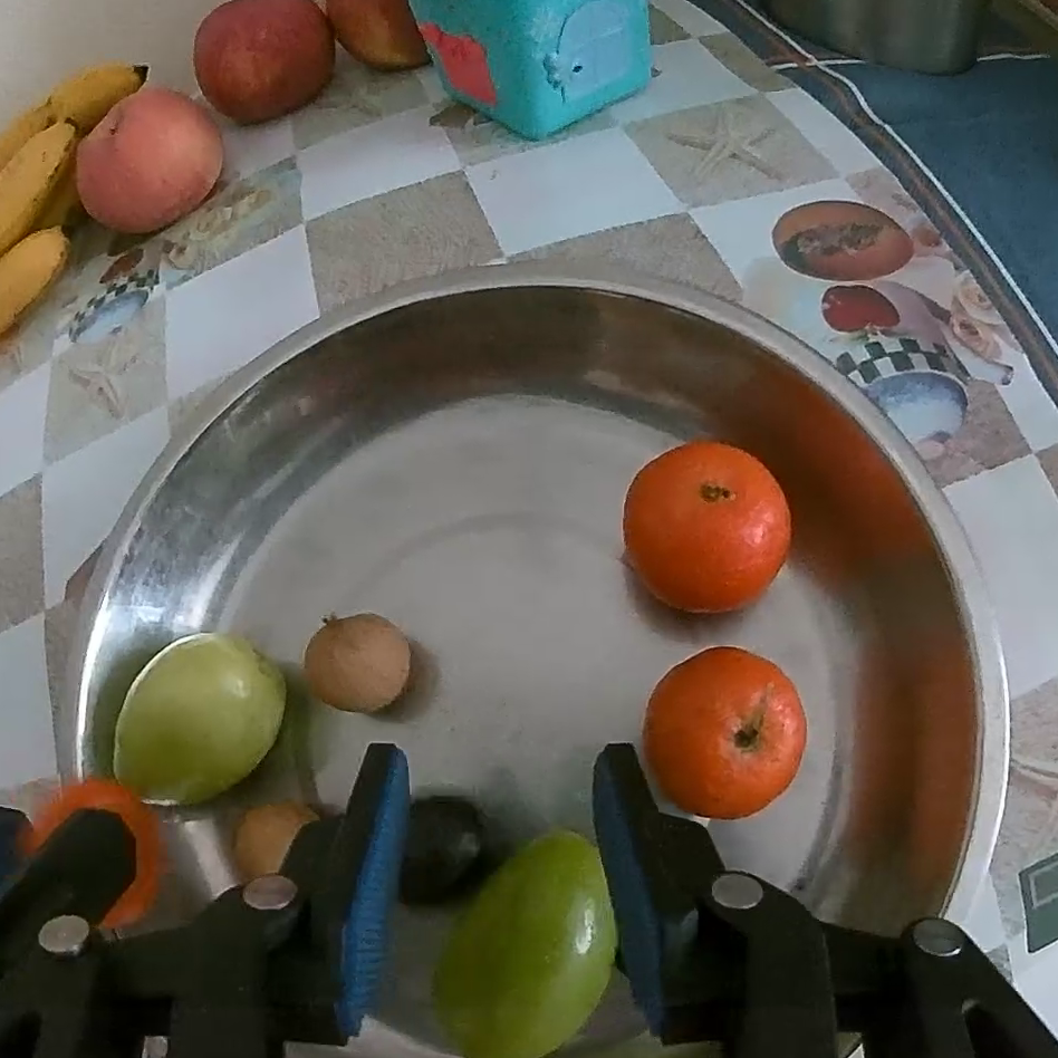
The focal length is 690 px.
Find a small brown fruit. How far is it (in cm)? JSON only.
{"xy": [358, 660], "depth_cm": 16.1}
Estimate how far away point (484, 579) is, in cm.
18.3
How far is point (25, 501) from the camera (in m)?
0.234
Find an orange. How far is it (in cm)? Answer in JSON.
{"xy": [723, 736], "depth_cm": 13.2}
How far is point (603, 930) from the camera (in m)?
0.126
